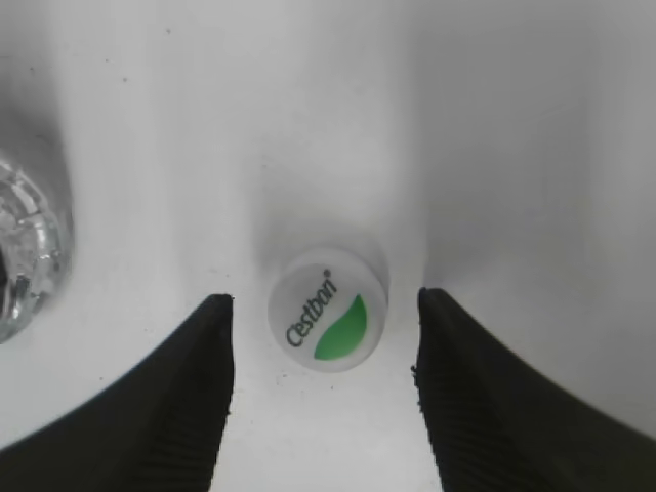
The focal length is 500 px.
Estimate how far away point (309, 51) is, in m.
0.13
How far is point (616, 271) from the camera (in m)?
0.13
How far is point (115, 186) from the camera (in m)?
0.15
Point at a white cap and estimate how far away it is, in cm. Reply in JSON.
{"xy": [328, 313], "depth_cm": 12.8}
